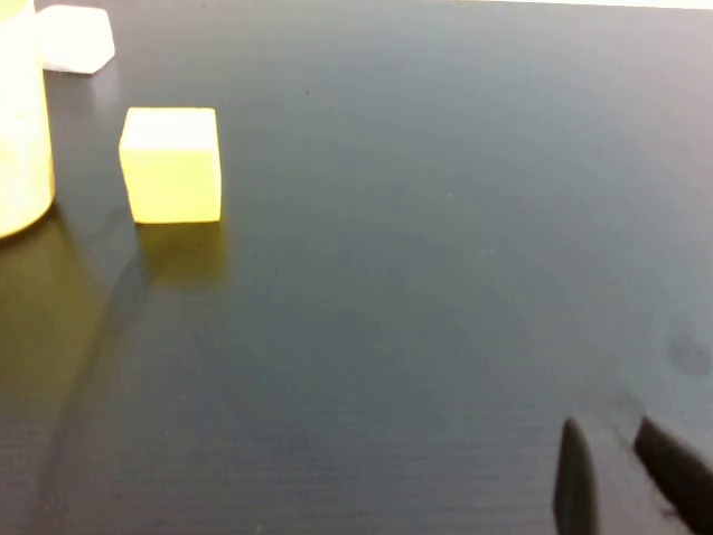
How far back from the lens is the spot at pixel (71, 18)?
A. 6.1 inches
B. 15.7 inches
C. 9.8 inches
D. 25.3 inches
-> B. 15.7 inches
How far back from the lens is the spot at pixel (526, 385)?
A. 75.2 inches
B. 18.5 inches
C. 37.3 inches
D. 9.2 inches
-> D. 9.2 inches
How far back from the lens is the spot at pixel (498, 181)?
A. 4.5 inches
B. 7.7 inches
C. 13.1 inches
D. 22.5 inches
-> C. 13.1 inches
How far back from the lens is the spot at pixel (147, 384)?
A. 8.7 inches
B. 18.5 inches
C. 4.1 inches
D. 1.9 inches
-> A. 8.7 inches
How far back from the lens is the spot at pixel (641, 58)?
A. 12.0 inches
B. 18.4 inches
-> B. 18.4 inches
